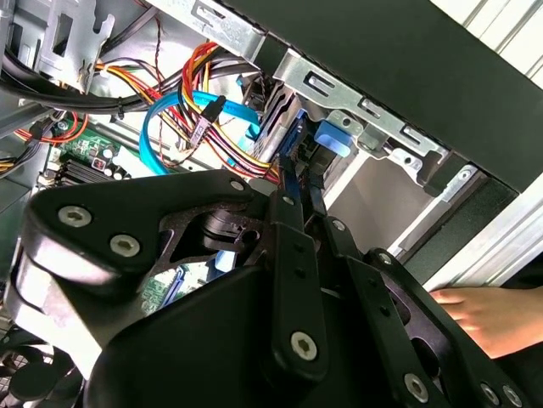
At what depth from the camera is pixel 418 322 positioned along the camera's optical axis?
10.0 cm

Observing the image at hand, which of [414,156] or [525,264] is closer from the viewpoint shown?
[414,156]

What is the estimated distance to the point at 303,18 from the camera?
116mm

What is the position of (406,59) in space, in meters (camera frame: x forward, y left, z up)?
(0.123, -0.050, 0.053)

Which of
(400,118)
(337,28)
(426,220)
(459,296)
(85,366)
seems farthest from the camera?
(459,296)

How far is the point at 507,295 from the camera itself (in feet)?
1.332

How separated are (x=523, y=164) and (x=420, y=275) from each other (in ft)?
0.229

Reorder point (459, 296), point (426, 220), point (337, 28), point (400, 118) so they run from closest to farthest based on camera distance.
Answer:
1. point (337, 28)
2. point (400, 118)
3. point (426, 220)
4. point (459, 296)

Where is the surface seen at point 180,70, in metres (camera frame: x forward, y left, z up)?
(0.230, 0.062, 0.090)

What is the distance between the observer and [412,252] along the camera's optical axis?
169mm

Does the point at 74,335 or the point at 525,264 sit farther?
the point at 525,264

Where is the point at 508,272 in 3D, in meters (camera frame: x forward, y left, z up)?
(0.409, -0.293, -0.086)

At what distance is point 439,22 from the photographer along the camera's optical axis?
4.60 inches

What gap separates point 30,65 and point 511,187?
34.4 cm

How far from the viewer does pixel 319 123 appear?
15.6cm

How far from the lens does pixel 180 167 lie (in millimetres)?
324

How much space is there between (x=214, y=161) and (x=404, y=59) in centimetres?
22.4

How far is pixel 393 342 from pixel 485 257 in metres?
0.396

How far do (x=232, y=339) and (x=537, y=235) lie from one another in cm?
44.2

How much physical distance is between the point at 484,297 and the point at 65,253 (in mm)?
461

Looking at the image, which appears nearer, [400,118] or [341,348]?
[341,348]

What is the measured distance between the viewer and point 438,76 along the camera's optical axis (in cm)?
12.6

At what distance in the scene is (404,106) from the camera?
132 mm
